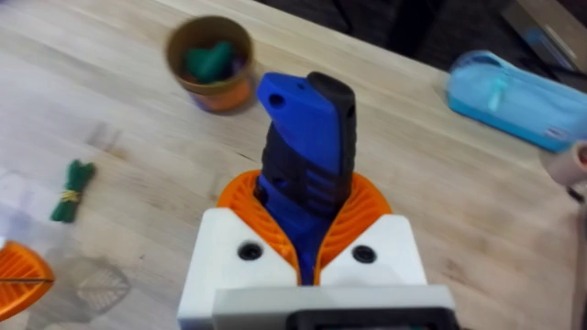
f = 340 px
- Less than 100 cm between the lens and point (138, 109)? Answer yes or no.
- Yes
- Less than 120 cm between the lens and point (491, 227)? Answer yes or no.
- Yes
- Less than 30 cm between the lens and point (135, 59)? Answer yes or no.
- No
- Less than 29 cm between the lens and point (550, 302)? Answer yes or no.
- No
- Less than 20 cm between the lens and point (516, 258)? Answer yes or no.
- No
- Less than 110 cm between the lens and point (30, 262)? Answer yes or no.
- Yes
